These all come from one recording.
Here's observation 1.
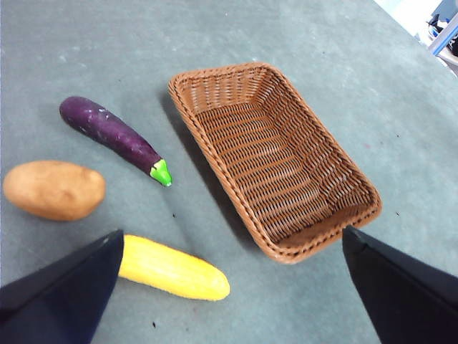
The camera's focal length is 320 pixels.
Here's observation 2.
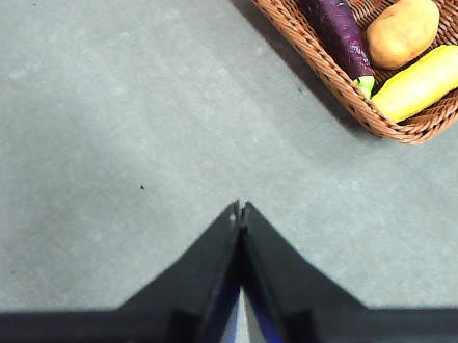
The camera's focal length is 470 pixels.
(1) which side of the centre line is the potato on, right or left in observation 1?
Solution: Left
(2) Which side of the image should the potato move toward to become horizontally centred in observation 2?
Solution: Left
